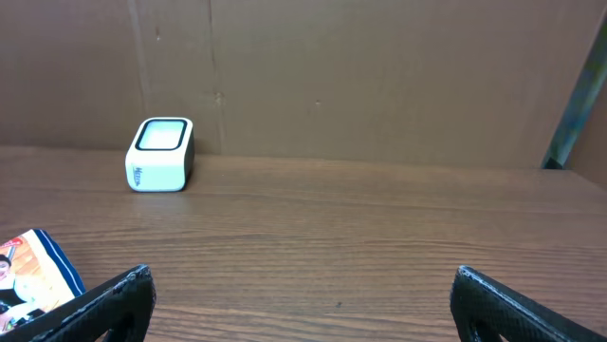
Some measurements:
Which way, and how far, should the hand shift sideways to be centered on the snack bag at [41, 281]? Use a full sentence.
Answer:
I need to move sideways to line up with the snack bag, and the move is 236 mm left.
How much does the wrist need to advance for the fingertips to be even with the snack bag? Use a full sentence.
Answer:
Looking down the gripper's axis, the fingertips are behind the snack bag by 136 mm.
